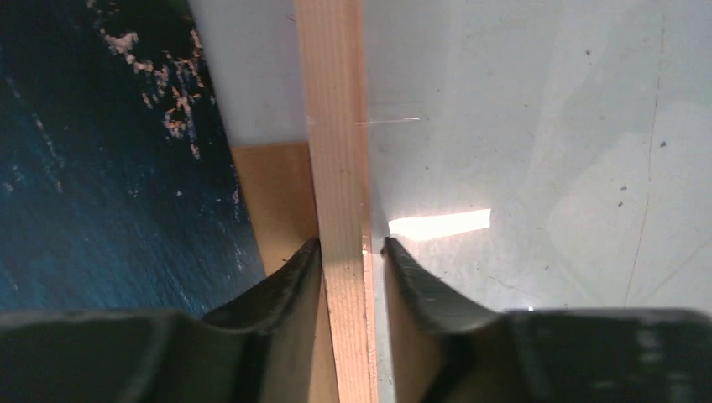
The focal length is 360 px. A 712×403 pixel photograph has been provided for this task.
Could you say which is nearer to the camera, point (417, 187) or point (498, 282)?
point (417, 187)

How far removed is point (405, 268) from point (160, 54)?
105mm

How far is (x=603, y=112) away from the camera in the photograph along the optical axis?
0.142 m

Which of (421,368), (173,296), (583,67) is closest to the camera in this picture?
(421,368)

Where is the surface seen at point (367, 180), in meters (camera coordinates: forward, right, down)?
(0.144, 0.004, -0.009)

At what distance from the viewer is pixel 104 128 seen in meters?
0.126

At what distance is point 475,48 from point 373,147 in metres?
0.051

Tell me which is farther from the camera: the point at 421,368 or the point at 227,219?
the point at 227,219

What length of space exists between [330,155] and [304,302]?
50 mm

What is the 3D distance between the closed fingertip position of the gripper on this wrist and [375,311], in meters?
0.044

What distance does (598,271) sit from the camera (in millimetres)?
177

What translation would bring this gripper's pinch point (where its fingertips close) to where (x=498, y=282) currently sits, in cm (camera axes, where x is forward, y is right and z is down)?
(2.5, 7.0, 2.1)

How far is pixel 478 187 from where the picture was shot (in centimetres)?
15.2

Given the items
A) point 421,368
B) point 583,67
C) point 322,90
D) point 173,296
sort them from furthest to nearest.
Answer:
point 173,296, point 583,67, point 322,90, point 421,368

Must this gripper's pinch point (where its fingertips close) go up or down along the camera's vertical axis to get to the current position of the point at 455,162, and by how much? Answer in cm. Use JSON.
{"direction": "up", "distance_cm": 3.4}

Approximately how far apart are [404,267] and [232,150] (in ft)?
0.249

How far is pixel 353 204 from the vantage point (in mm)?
129

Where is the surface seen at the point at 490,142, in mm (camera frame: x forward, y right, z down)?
(143, 53, -24)

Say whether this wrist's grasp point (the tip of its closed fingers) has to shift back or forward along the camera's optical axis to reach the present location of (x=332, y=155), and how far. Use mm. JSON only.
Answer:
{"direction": "back", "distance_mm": 29}

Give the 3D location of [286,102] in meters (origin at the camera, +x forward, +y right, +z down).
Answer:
(0.129, -0.025, -0.036)

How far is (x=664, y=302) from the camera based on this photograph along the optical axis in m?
0.191

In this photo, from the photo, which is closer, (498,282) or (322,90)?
(322,90)

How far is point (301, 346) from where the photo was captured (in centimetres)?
9.0

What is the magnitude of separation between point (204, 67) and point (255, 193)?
4.8cm

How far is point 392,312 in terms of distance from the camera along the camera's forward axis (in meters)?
0.115

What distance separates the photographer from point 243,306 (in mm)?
79

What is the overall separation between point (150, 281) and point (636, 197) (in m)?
0.217
